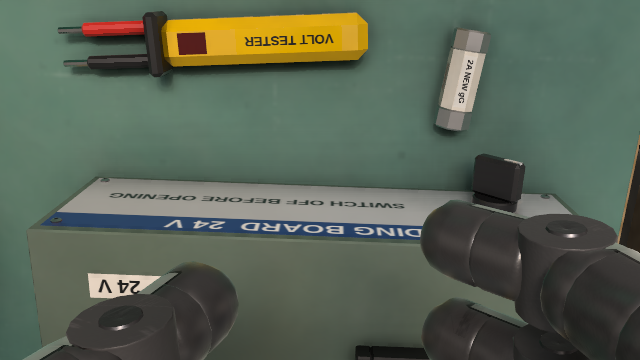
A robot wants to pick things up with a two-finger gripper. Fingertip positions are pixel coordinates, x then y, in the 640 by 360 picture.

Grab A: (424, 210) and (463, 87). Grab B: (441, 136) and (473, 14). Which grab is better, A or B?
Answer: B

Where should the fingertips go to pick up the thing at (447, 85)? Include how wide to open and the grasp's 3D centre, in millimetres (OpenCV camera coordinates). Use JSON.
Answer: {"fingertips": [[423, 72], [493, 82]], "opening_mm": 43, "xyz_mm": [83, -61, 348]}

